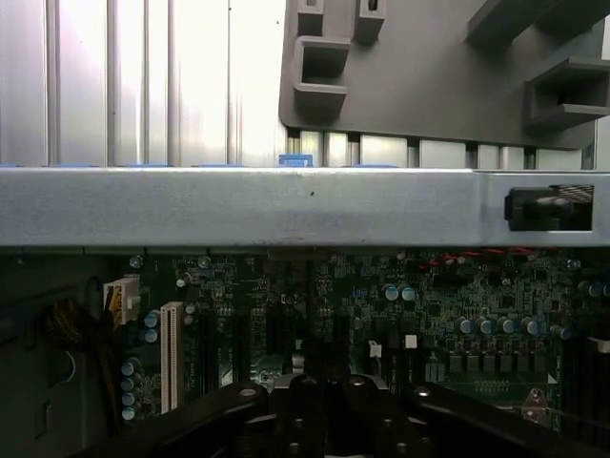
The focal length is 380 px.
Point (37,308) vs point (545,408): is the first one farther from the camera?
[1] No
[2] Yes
1
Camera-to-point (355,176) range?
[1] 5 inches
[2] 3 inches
2
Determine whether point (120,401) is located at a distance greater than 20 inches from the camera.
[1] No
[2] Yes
1
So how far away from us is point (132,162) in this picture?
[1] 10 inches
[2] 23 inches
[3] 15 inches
1
